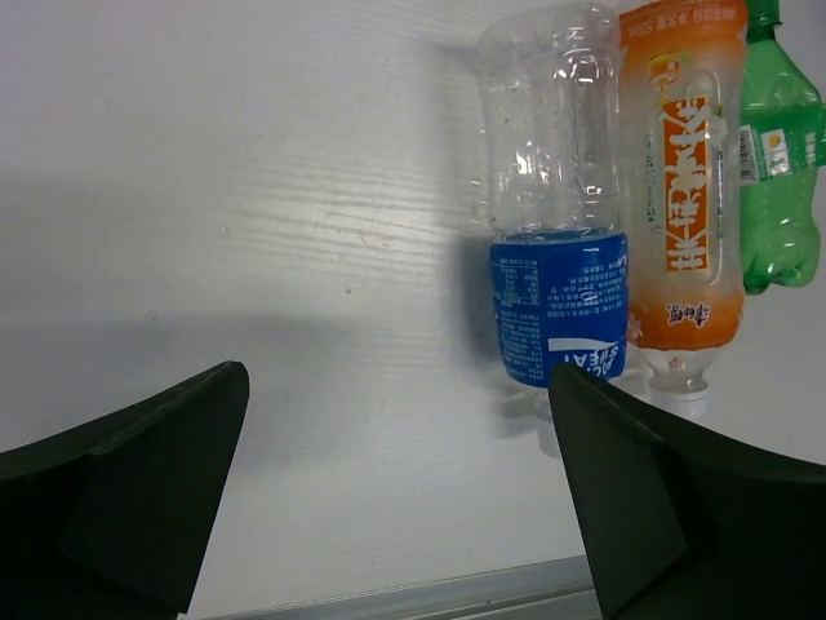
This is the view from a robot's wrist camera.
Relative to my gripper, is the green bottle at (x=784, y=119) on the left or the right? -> right
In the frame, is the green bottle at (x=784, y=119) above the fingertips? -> yes
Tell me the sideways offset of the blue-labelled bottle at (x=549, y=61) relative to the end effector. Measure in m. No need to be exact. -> 0.07 metres to the right
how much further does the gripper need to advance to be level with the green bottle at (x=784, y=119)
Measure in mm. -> 162 millimetres
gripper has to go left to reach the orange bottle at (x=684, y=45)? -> no
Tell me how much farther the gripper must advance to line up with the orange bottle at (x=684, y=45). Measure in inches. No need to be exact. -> 6 inches
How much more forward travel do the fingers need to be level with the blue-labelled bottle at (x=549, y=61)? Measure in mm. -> 186 millimetres
